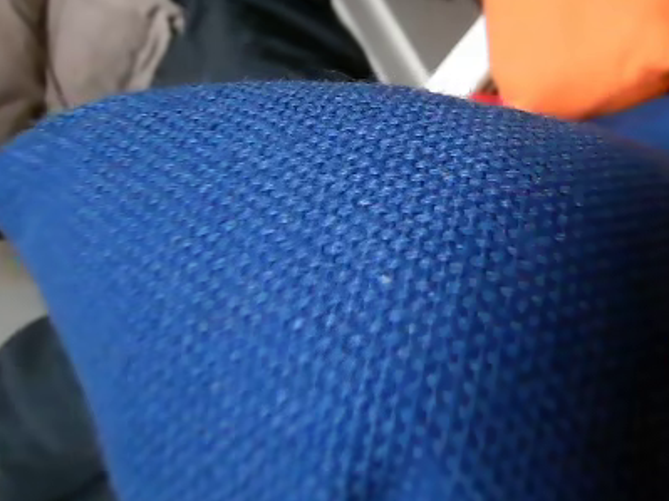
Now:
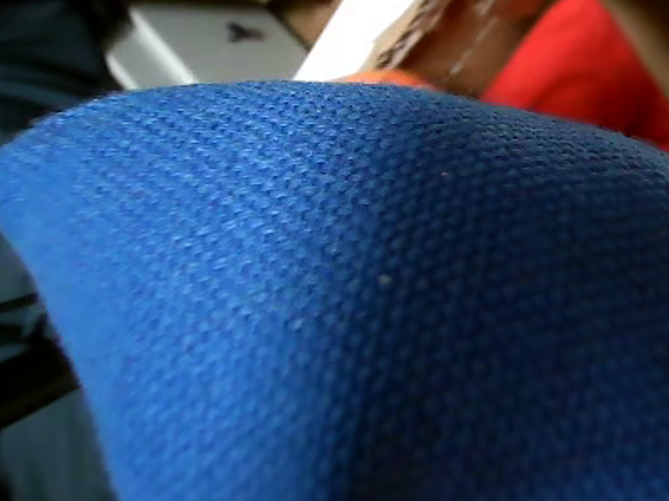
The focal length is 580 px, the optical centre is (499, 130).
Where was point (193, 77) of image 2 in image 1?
[394, 18]
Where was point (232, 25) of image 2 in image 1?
out of view
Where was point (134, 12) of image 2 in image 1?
out of view
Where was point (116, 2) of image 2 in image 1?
out of view
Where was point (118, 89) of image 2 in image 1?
[337, 17]
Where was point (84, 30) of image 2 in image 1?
out of view
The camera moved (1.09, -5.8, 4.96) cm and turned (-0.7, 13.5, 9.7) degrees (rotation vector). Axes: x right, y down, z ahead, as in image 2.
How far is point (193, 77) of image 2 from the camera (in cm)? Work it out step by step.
Same point in image 1: (394, 18)
Lens distortion: small
Corrected for the turn = (394, 18) rotated by (0.7, -13.5, -9.7) degrees = (224, 35)
Shift in y = 35 - 77 = -42 px
Pixels from centre = 35 - 130 = -95 px
Depth = (focal length × move down - pixels from centre × move ahead) / shift = (580 × (-5.8) - (-95) × 4.96) / (-42) = (-3364 - (-471.2)) / (-42) = -2892.8 / (-42) = 68.9 cm
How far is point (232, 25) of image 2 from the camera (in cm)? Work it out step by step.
Same point in image 1: out of view, so can't triangulate
Estimated depth ≈ 77.9 cm
